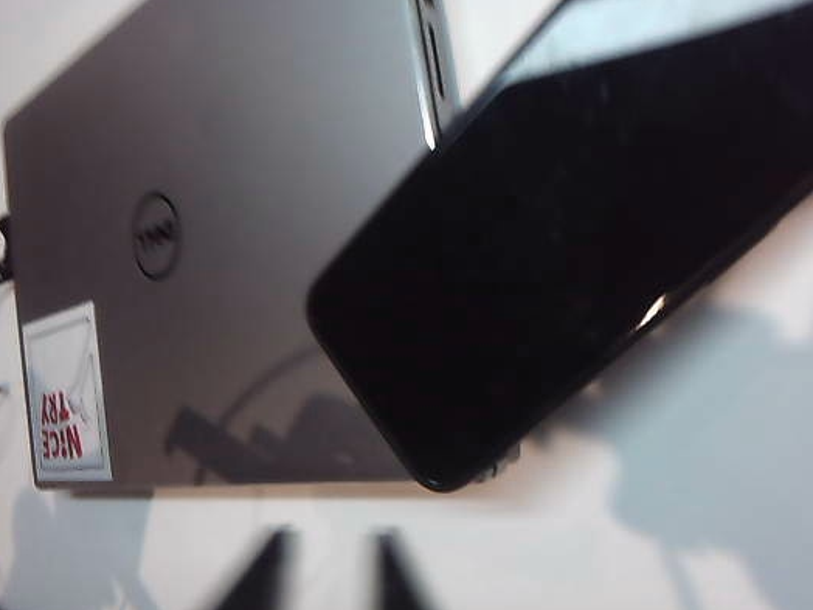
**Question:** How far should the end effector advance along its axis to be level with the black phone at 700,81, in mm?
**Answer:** 111

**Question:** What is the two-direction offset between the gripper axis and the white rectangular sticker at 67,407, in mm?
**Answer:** 176 to the left, then 177 down

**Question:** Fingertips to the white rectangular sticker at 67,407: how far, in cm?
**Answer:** 33.6

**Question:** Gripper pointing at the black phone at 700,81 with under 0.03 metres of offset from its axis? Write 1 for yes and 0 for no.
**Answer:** 0

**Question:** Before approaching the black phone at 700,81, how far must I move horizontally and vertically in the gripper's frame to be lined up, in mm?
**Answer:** 79 to the right, then 33 up

